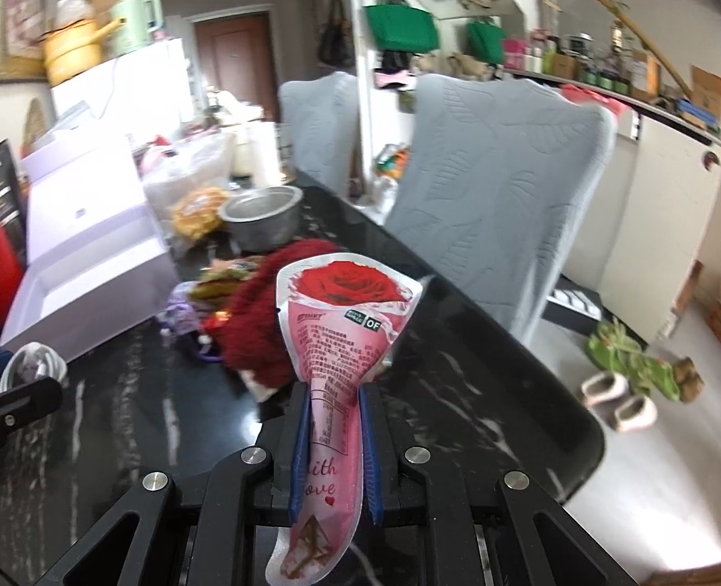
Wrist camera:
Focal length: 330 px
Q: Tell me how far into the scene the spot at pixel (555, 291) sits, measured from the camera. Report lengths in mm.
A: Maybe 1261 millimeters.
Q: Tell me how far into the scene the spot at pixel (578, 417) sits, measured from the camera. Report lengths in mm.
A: Maybe 183 millimeters.
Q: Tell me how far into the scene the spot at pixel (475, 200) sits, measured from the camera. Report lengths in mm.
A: Maybe 526 millimeters.
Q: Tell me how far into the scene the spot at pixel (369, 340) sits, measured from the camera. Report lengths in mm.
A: Maybe 135 millimeters.
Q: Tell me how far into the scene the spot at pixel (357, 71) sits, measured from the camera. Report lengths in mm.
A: Maybe 1758 millimeters.
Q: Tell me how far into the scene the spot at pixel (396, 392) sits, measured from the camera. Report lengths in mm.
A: Maybe 214 millimeters.
